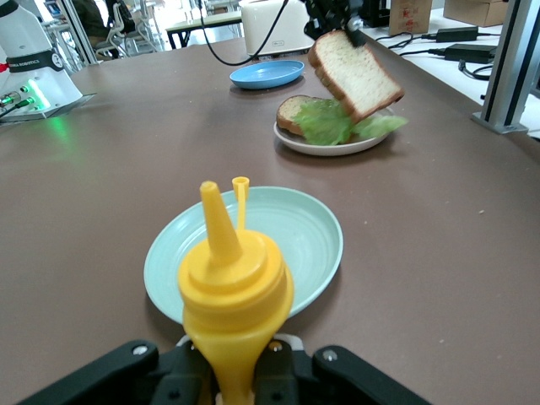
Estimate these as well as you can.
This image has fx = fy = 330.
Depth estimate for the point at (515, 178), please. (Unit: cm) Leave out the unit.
39.3
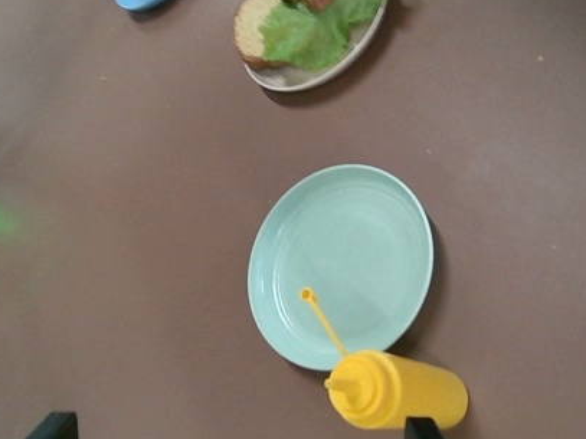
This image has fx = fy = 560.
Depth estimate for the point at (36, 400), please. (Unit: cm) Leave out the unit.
75.4
